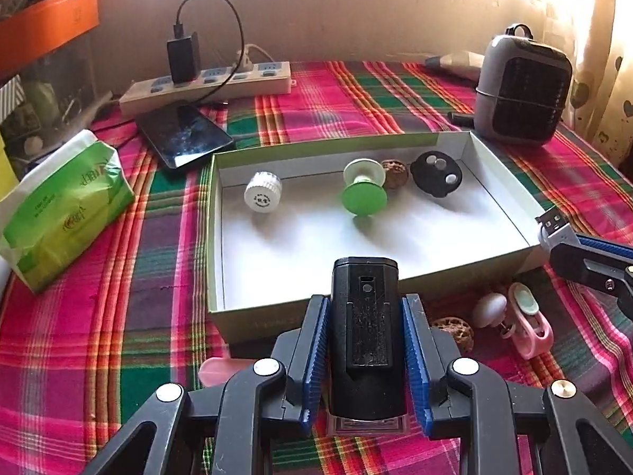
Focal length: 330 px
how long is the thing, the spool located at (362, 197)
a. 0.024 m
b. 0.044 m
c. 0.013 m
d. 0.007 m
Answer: b. 0.044 m
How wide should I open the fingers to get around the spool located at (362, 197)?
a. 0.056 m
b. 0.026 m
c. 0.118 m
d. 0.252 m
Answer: b. 0.026 m
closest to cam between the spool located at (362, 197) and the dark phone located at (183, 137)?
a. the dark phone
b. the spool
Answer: b. the spool
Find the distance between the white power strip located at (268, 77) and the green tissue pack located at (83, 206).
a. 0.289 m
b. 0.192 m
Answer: a. 0.289 m
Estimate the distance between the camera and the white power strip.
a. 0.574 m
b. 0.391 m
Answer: b. 0.391 m
